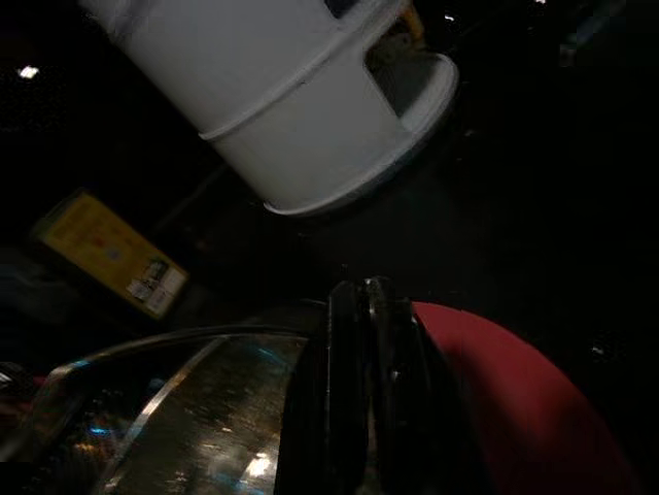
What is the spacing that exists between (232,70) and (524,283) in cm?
23.8

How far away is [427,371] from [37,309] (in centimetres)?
34.0

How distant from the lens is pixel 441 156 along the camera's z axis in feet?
1.05

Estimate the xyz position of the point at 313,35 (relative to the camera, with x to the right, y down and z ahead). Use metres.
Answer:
(-0.014, -0.144, 0.289)

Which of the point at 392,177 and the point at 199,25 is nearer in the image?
the point at 199,25

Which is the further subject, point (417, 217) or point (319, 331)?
point (417, 217)

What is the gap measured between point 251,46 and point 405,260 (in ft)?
0.59

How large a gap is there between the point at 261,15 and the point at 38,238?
0.890ft

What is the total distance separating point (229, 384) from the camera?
0.18m

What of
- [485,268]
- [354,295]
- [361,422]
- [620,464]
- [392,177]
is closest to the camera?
[361,422]

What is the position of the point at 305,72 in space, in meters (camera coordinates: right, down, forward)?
(-0.020, -0.120, 0.293)

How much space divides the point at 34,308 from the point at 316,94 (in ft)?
0.87

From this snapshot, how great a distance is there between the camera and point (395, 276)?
26.0 centimetres

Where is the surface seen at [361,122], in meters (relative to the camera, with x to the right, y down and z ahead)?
(0.022, -0.094, 0.324)

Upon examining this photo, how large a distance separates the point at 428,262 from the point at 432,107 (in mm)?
164

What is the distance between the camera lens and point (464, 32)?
465 millimetres

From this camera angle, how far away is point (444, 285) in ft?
0.76

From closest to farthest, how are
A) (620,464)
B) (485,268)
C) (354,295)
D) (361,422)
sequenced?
(361,422), (354,295), (620,464), (485,268)

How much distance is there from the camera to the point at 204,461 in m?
0.18

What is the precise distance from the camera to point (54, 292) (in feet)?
1.10

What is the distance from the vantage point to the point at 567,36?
328 millimetres

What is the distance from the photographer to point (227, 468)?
0.592 ft

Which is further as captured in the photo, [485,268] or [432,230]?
[432,230]
